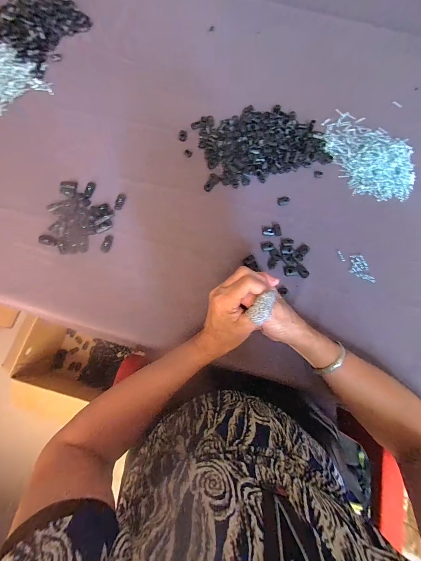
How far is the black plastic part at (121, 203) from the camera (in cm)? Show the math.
Opposite edges: (124, 193), (116, 210)
True size: about 3.4 cm
Apparent size = sqrt((124 - 116)^2 + (210 - 193)^2) = 19 px
Focal length: about 250 px
Depth = focal length * true size / apparent size = 250 * 3.4 / 19 = 44.7 cm
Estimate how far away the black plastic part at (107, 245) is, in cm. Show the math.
Opposite edges: (112, 234), (103, 252)
True size: about 3.4 cm
Apparent size = sqrt((112 - 103)^2 + (252 - 234)^2) = 20 px
Depth = focal length * true size / apparent size = 250 * 3.4 / 20 = 42.5 cm
